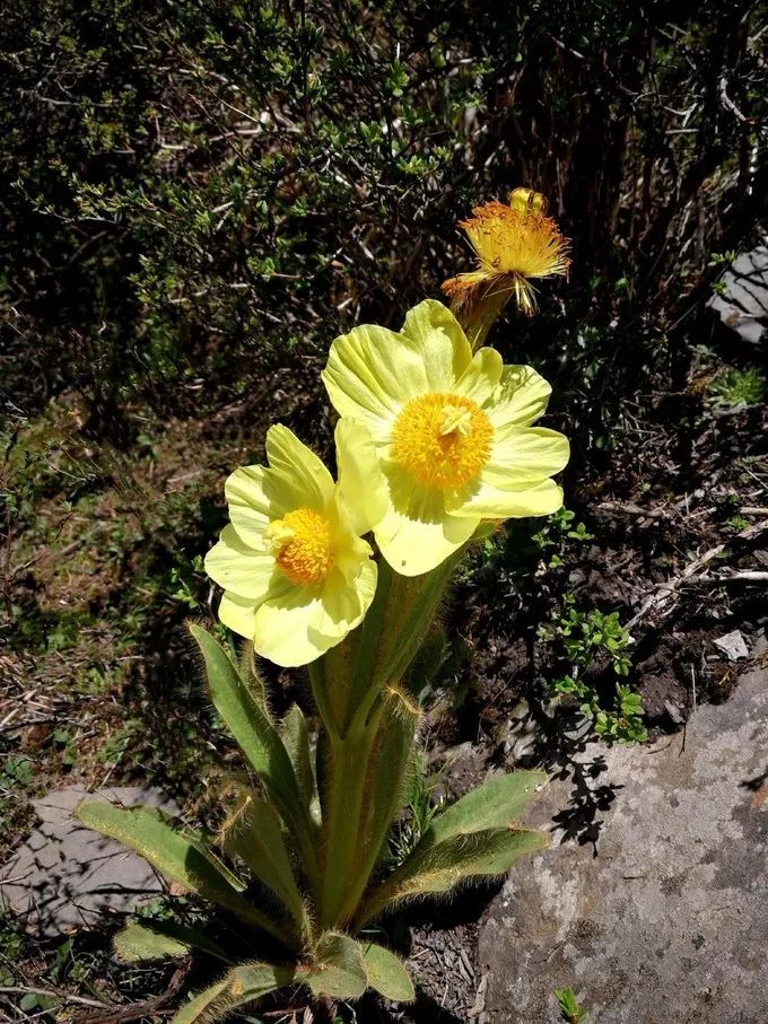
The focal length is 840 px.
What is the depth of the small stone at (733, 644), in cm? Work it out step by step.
Edge pixels: (726, 633), (739, 660)
Real span ≈ 2.4 cm
Apparent span = sqrt((739 - 726)^2 + (660 - 633)^2) = 30 px
Distance = focal length * real span / apparent span = 840 * 2.4 / 30 = 67.2 cm
